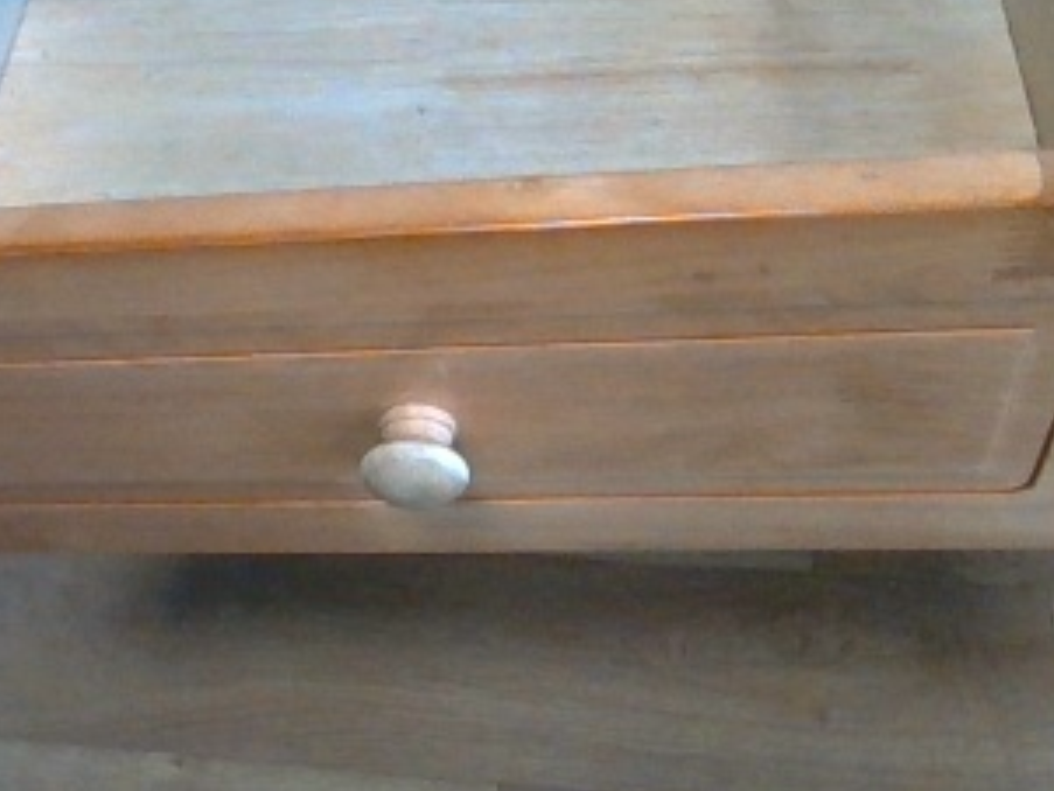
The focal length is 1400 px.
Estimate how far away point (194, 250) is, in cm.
28.6
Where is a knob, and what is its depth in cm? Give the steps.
Location: (414, 470)
Endpoints: (414, 404), (414, 509)
Apparent size = 509 - 404 = 105 px
Real size ~ 2.4 cm
Depth = focal length * real size / apparent size = 1400 * 2.4 / 105 = 32.0 cm
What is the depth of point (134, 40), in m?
0.491
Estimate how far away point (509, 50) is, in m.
0.453
